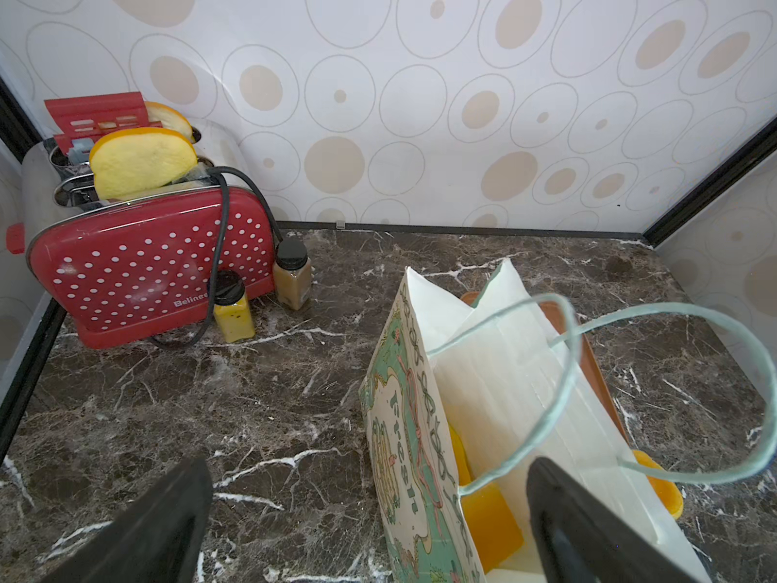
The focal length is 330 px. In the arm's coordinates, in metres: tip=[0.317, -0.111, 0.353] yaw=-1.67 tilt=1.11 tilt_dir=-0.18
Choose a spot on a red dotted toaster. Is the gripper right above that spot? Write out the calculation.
Red dotted toaster: at (121, 260)
Where the gripper would land: (317, 528)
Offset right in the image ≈ -0.233 m
Offset up in the image ≈ 0.216 m
Image right, in the arm's axes = (cos(yaw), sin(yaw)) = (cos(-1.67), sin(-1.67)) = (-0.099, -0.995)
Image up, in the arm's axes = (-sin(yaw), cos(yaw)) = (0.995, -0.099)
Move = offset right * image right + offset up * image up = -0.233 * (-0.099, -0.995) + 0.216 * (0.995, -0.099) = (0.238, 0.210) m
New position = tip + move = (0.317, -0.111) + (0.238, 0.210) = (0.555, 0.099) m
Length of the move = sqrt(0.238^2 + 0.210^2) = 0.317 m
Lined up (within 0.02 m)? 0.317 >= 0.02, so no
